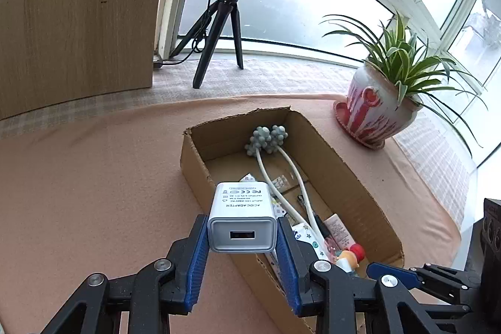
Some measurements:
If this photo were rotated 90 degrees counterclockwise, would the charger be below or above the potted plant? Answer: below
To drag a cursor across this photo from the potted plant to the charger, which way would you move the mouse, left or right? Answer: left
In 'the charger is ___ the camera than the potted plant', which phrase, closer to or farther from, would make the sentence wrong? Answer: farther from
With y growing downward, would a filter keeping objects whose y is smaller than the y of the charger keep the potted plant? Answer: yes
